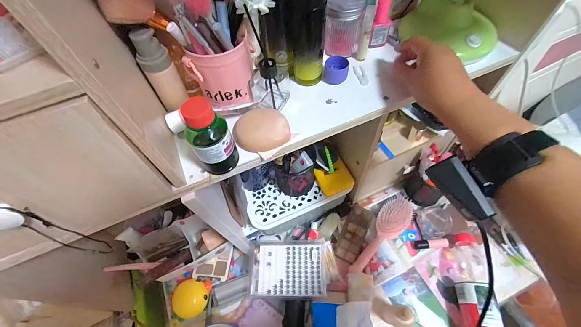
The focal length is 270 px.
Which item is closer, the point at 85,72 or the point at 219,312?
the point at 85,72

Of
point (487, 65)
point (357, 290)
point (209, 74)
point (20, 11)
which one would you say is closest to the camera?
point (20, 11)

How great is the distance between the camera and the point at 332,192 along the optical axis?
0.56 m

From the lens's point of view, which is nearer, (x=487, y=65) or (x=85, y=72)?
(x=85, y=72)

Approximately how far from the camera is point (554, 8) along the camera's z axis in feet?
1.13

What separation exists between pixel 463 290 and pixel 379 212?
0.670ft

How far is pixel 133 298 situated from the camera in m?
0.58

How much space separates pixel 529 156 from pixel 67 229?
1.525 ft

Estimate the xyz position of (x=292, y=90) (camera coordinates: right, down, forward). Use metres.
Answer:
(0.003, -0.109, 0.397)

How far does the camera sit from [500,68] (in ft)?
1.36

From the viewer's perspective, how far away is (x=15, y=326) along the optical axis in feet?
1.26

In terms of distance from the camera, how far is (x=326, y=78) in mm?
393

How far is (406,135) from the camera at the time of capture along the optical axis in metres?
0.53

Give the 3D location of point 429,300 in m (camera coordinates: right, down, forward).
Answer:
(0.274, 0.271, 0.527)

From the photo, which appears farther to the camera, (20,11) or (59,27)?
(59,27)

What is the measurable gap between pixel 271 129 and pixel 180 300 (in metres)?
0.44

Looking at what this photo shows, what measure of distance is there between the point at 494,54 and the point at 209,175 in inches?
17.52

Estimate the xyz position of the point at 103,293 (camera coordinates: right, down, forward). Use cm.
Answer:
(-36.3, 25.3, 51.8)

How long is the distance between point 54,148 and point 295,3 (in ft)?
0.92

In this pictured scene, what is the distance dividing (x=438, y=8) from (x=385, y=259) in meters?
0.48

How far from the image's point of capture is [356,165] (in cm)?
52.9

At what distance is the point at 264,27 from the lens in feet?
1.14

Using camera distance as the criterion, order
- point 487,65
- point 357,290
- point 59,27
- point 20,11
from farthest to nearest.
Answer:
point 357,290 → point 487,65 → point 59,27 → point 20,11
